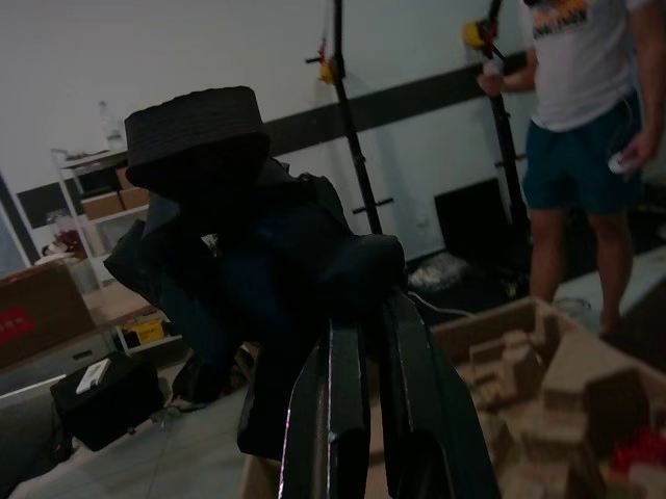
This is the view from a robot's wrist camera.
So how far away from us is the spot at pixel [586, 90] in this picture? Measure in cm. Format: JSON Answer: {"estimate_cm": 119.8}
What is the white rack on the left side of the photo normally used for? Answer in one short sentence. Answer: It is used for storing things on its shelves.
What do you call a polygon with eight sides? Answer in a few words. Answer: An octagon
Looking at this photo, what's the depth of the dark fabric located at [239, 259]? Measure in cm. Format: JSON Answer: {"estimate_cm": 11.6}
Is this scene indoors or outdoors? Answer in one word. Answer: Indoors
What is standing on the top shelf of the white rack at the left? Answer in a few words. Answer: A clear plastic bottle
